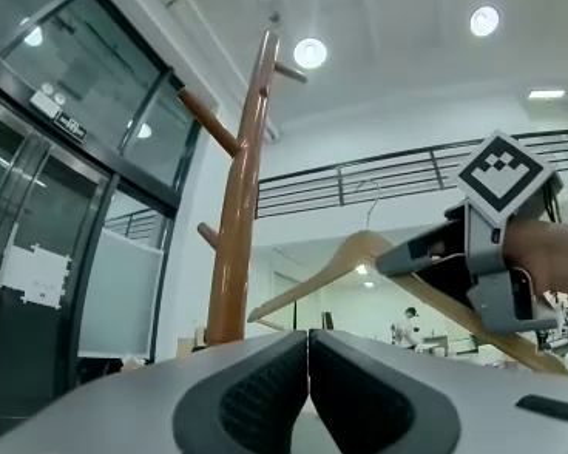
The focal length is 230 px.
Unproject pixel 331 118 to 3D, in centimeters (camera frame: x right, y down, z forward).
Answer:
(104.2, -247.8, 488.6)

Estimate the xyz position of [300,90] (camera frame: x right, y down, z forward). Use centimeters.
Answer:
(31.6, -300.6, 463.7)

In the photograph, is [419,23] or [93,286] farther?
[419,23]

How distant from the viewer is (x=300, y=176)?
448.4 centimetres

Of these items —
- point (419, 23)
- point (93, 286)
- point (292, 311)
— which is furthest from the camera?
point (292, 311)

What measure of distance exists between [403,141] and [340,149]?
4.101ft

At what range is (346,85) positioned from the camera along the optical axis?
4455 mm

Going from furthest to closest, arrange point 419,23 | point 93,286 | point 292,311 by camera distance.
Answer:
1. point 292,311
2. point 419,23
3. point 93,286

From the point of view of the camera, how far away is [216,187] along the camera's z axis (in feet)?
12.26

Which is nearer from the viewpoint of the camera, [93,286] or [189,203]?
[93,286]

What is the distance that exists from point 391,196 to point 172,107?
12.878 feet

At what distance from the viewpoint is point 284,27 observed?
135.76 inches

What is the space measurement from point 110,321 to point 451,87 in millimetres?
7203

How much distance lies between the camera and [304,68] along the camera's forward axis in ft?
13.80

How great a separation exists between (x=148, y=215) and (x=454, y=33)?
631.2 centimetres

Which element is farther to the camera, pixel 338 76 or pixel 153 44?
pixel 338 76

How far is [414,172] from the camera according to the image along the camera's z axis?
3.50m

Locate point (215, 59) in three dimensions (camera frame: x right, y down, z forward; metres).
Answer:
(-1.232, -2.856, 3.417)

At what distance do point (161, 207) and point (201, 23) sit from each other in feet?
9.44

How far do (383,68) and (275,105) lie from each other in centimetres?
253.4

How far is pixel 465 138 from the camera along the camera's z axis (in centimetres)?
339.4

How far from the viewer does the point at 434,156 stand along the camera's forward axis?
3482 millimetres

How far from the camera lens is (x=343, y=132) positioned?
4582mm
